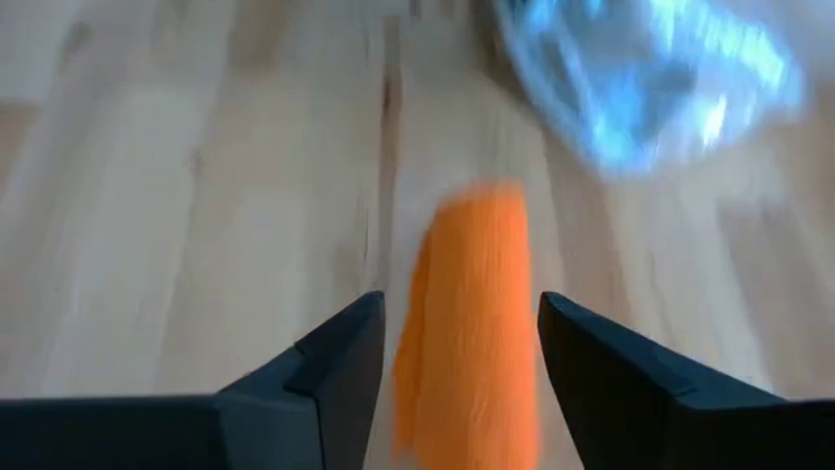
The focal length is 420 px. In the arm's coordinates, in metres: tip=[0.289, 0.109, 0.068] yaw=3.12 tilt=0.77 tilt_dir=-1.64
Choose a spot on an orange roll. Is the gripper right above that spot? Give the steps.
Orange roll: pixel (465, 366)
Going straight down, the gripper lands at: (449, 336)
Error right in the picture: about 0.005 m
Error up in the picture: about -0.010 m
Picture right, in the arm's axes = (cos(yaw), sin(yaw)) = (cos(3.12), sin(3.12)) = (-1.000, 0.022)
Picture up, in the arm's axes = (-sin(yaw), cos(yaw)) = (-0.022, -1.000)
Move = error right * picture right + error up * picture up = 0.005 * (-1.000, 0.022) + (-0.010) * (-0.022, -1.000) = (-0.005, 0.010) m
New position = tip + move = (0.289, 0.109) + (-0.005, 0.010) = (0.284, 0.119) m
Distance to move = sqrt((-0.005)^2 + 0.010^2) = 0.011 m
Lined up (within 0.02 m)? 0.011 < 0.02, so yes
